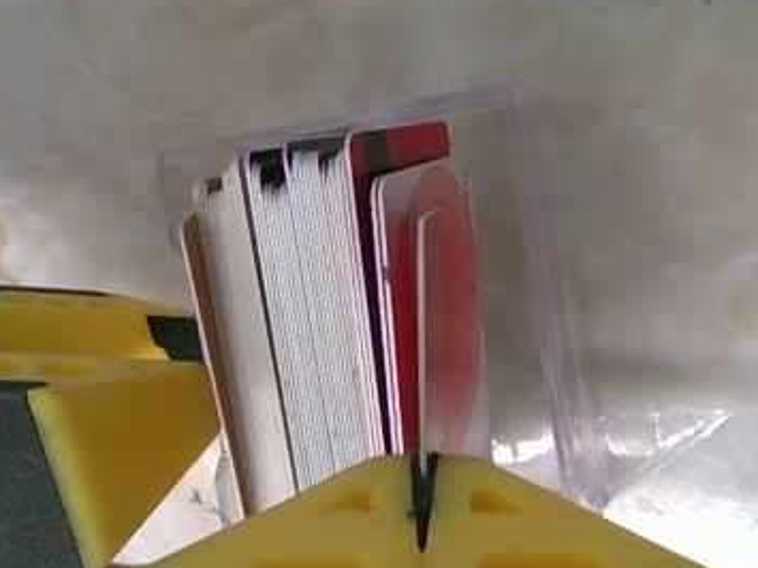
If the gripper moves to the left, does it get farther from the packed cards seen at (304, 306)?
No
Taking the packed cards seen at (304, 306) as the fixed target, in which direction, right or left, must the thin red-and-white card seen at (425, 306) travel within the frame?
left
